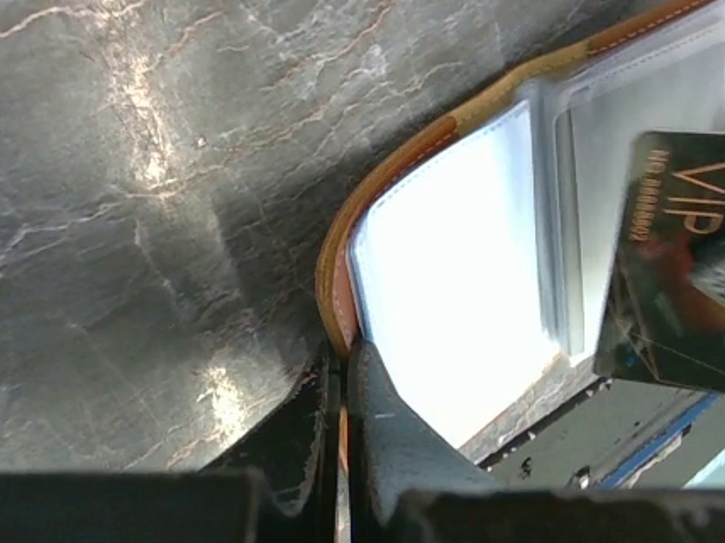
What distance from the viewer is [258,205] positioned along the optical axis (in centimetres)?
13.3

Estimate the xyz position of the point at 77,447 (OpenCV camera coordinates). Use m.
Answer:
(-0.056, 0.035, 0.129)

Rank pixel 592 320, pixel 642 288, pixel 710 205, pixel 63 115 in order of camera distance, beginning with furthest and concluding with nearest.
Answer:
pixel 592 320, pixel 642 288, pixel 710 205, pixel 63 115

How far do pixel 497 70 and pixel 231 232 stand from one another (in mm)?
76

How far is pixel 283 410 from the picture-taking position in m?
0.104

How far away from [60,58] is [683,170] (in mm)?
114

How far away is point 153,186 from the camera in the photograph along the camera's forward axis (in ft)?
0.390

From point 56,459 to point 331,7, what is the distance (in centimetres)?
10.2

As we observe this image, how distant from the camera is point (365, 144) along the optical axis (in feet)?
0.472

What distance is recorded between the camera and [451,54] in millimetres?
149

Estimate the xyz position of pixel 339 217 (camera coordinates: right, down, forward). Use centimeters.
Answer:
(-0.5, -1.1, 13.8)

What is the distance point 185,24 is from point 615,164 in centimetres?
11.2

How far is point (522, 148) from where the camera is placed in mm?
161

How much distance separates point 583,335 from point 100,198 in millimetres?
136

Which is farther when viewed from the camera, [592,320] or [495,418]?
[495,418]

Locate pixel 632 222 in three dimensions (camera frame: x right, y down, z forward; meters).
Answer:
(0.058, -0.010, 0.142)

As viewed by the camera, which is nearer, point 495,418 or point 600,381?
point 495,418

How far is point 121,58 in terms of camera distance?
0.107 metres

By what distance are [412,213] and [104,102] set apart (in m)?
0.066

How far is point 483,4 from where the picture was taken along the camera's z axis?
0.489ft

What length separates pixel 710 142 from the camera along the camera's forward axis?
0.406 ft

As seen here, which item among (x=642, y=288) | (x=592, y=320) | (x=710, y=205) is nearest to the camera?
(x=710, y=205)

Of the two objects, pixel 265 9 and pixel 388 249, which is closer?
pixel 265 9
